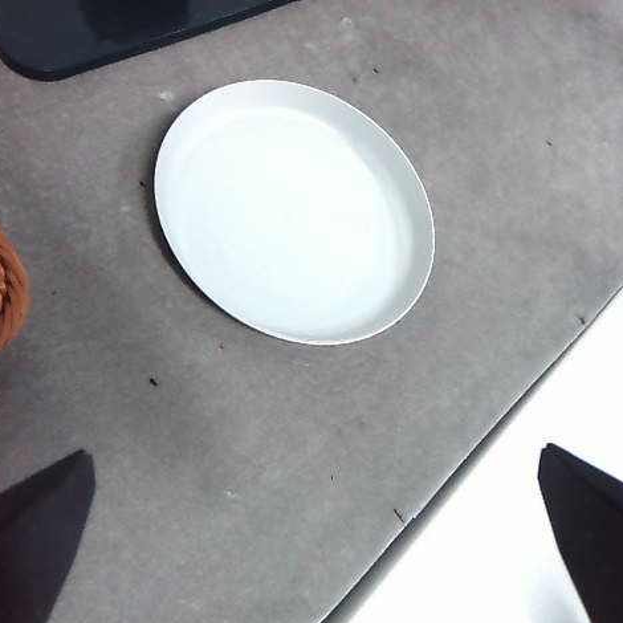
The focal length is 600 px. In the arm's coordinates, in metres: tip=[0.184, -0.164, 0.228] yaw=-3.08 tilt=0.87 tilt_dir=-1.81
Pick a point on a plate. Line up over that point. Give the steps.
Plate: at (296, 215)
Going straight down, the gripper lands at: (187, 557)
Offset right in the picture ≈ 0.050 m
Offset up in the picture ≈ 0.208 m
Picture right, in the arm's axes = (cos(yaw), sin(yaw)) = (cos(-3.08), sin(-3.08)) = (-0.998, -0.062)
Picture up, in the arm's axes = (-sin(yaw), cos(yaw)) = (0.062, -0.998)
Move = offset right · picture right + offset up · picture up = 0.050 · (-0.998, -0.062) + 0.208 · (0.062, -0.998) = (-0.037, -0.211) m
New position = tip + move = (0.184, -0.164) + (-0.037, -0.211) = (0.147, -0.375) m
Distance to move = √((-0.037)² + (-0.211)²) = 0.214 m
Already lined up (within 0.02 m)? 0.214 ≥ 0.02, so no
